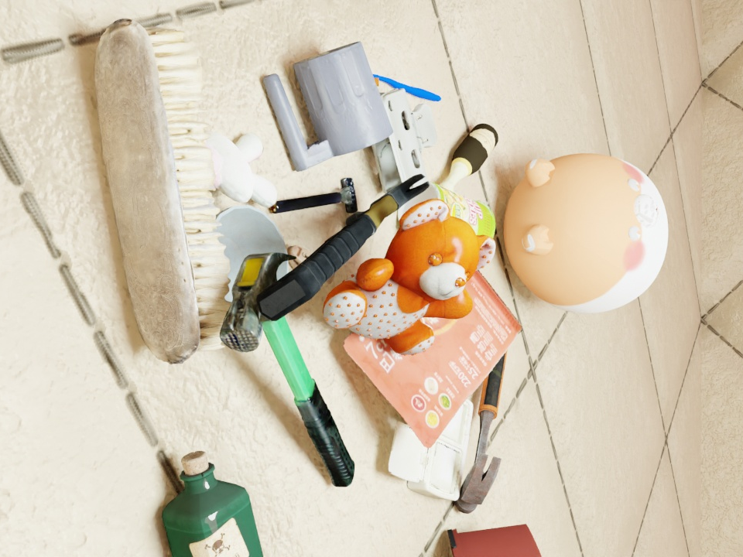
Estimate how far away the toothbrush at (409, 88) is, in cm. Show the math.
Edge pixels: (373, 76), (441, 99)
Physical span parallel to the image plane ≈ 9.6 cm
Apparent span = √((441 − 373)² + (99 − 76)²) = 72 px
Focal length ≈ 710 px
Distance from the camera = focal length × physical span ÷ apparent span = 710 × 9.6 ÷ 72 = 94.7 cm
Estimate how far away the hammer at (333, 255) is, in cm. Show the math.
Edge pixels: (262, 315), (424, 177)
Physical span parallel to the image plane ≈ 20.3 cm
Apparent span = √((424 − 262)² + (315 − 177)²) = 213 px
Distance from the camera = focal length × physical span ÷ apparent span = 710 × 20.3 ÷ 213 = 67.7 cm
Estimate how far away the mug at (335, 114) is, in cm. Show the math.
Edge pixels: (276, 125), (377, 88)
Physical span parallel to the image plane ≈ 11.6 cm
Apparent span = √((377 − 276)² + (125 − 88)²) = 108 px
Distance from the camera = focal length × physical span ÷ apparent span = 710 × 11.6 ÷ 108 = 76.3 cm
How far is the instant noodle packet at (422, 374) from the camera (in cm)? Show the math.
Edge pixels: (384, 397), (501, 299)
Physical span parallel to the image plane ≈ 18.8 cm
Apparent span = √((501 − 384)² + (397 − 299)²) = 153 px
Distance from the camera = focal length × physical span ÷ apparent span = 710 × 18.8 ÷ 153 = 87.2 cm
